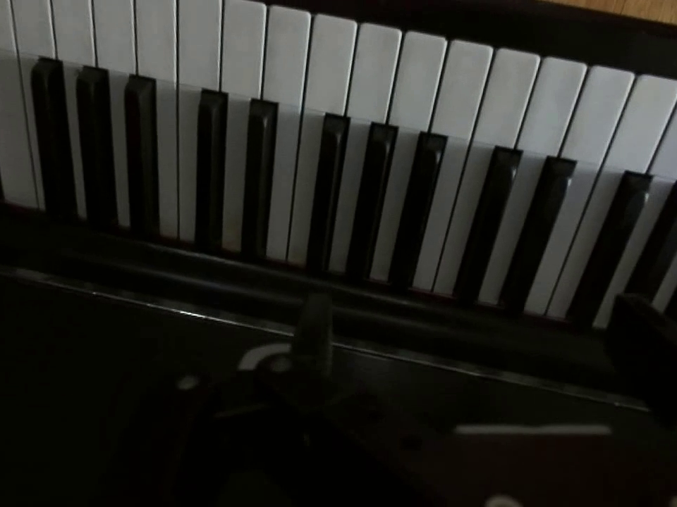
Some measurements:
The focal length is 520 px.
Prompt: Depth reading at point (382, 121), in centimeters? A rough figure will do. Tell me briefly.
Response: Looks like 28 centimetres.

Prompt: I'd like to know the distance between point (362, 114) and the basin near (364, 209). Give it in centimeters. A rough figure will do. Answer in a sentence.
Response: This image doesn't seem to have a basin in it.

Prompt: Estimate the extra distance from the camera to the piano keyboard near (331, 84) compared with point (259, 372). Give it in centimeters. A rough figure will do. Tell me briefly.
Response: 16 centimetres behind.

